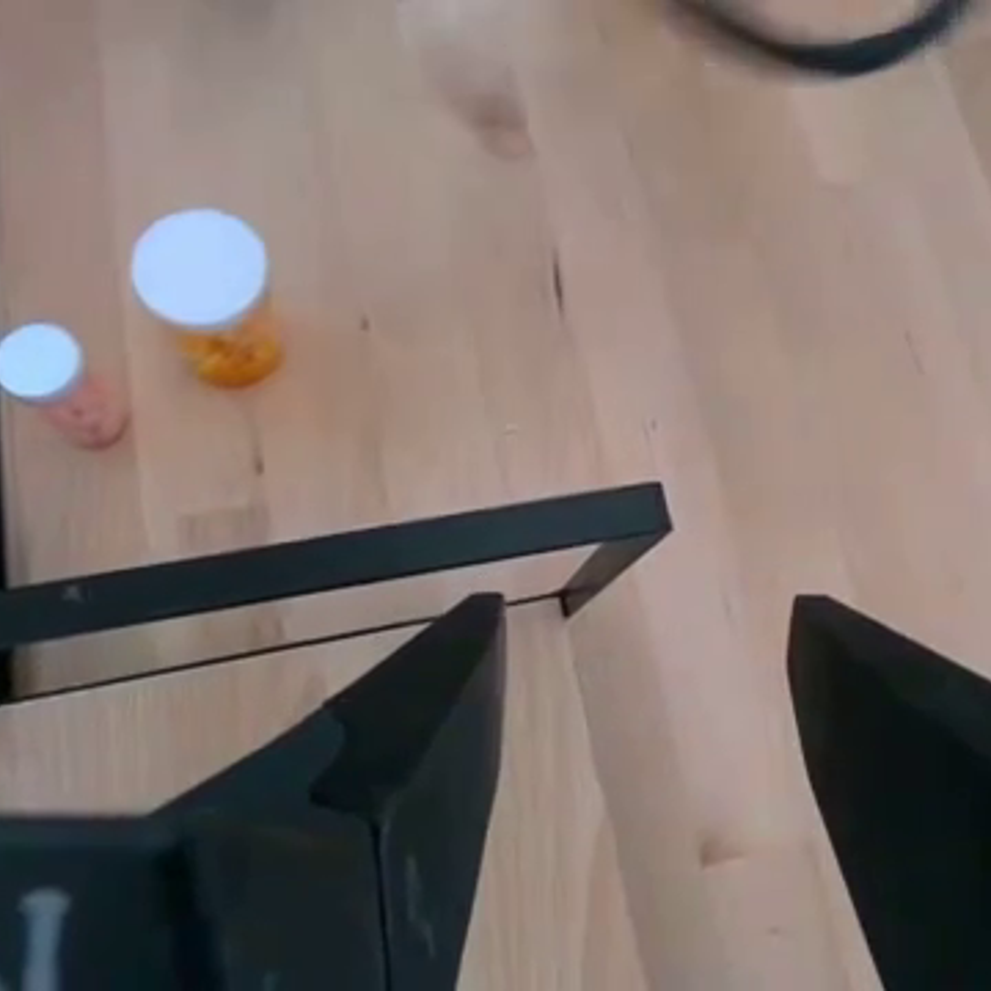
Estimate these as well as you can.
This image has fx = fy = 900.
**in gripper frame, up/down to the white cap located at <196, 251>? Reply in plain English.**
Seen from the wrist camera, the white cap located at <196, 251> sits off the gripper axis vertically, at 0.025 metres up.

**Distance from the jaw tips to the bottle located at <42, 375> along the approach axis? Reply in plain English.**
In the pointing direction, the distance still to close between the jaws and the bottle located at <42, 375> is 0.196 metres.

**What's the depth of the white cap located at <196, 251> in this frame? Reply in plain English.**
The camera's distance to the white cap located at <196, 251> comes out to 0.314 metres.

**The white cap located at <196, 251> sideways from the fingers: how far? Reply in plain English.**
The lateral offset of the white cap located at <196, 251> from the gripper fingertips is 0.144 metres left.

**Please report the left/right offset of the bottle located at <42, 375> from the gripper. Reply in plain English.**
The off-center distance of the bottle located at <42, 375> from the gripper centerline is 0.189 metres left.

